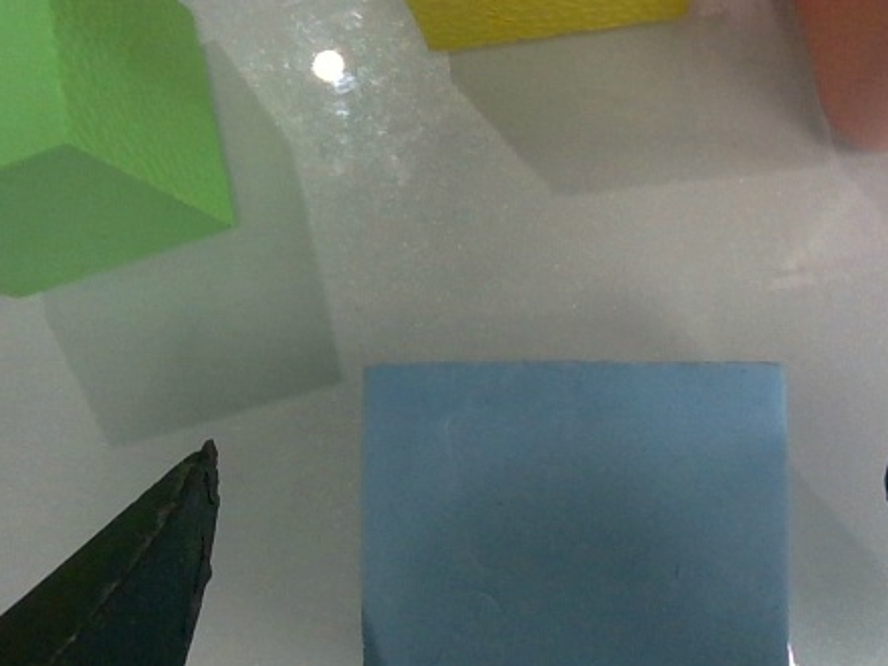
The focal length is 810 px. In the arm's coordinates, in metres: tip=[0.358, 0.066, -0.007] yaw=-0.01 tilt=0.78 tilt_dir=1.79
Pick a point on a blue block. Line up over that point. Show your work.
Blue block: at (576, 523)
Going straight down, the gripper lands at: (523, 463)
Error right in the image ≈ 0.007 m
Error up in the image ≈ -0.007 m
Image right, in the arm's axes = (cos(yaw), sin(yaw)) = (cos(-0.01), sin(-0.01)) = (1.000, -0.010)
Image up, in the arm's axes = (-sin(yaw), cos(yaw)) = (0.010, 1.000)
Move = error right · image right + error up · image up = 0.007 · (1.000, -0.010) + (-0.007) · (0.010, 1.000) = (0.007, -0.007) m
New position = tip + move = (0.358, 0.066) + (0.007, -0.007) = (0.365, 0.059) m
Length of the move = √(0.007² + (-0.007)²) = 0.010 m
Lined up to begin with (within 0.02 m)? 0.010 < 0.02, so yes
